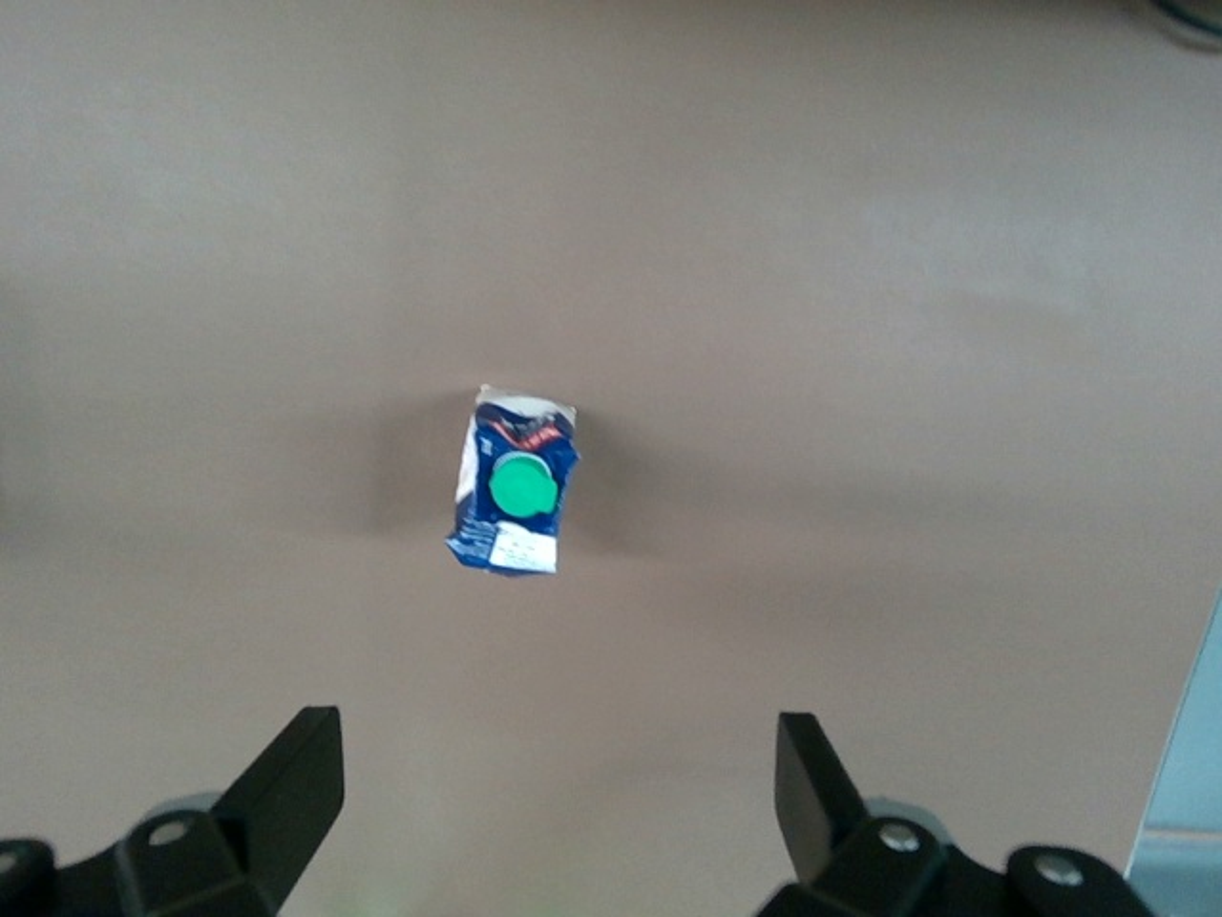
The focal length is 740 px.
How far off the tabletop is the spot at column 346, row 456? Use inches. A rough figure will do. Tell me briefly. It's 0 in up.
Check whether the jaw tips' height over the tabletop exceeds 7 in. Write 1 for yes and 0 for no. 1
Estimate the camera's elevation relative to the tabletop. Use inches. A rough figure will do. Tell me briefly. The camera is at 23 in.
